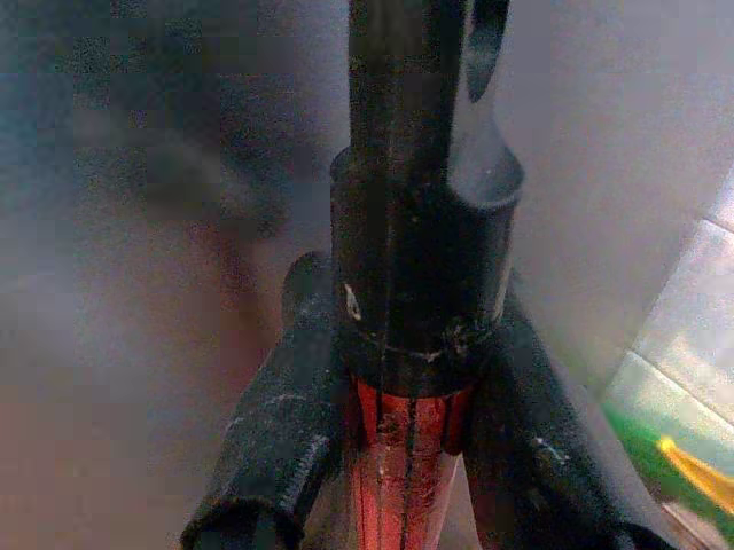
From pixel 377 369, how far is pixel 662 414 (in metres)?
0.785

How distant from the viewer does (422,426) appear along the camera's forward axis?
0.228 ft

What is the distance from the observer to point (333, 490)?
2.37 inches

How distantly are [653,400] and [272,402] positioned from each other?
0.786 m

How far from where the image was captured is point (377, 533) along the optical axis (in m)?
0.093

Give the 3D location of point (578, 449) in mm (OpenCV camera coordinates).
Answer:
(26, 21, 56)

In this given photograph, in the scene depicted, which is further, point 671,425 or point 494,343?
point 671,425

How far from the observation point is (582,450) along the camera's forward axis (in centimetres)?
5.6

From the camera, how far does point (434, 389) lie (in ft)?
0.211

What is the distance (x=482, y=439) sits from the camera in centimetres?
6.7

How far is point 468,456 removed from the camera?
75mm

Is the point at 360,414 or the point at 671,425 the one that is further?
the point at 671,425

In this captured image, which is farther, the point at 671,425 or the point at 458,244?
the point at 671,425

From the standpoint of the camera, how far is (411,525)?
90 millimetres

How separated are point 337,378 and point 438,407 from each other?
15 millimetres

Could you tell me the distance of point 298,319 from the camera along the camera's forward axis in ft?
0.248

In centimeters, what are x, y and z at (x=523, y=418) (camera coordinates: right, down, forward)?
(2.0, 1.8, 5.9)

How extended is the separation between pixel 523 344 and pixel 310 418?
0.104 feet

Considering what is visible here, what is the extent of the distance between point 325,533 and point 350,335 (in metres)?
0.026

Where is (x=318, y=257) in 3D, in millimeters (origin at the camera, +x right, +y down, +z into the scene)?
(-10, -4, 98)
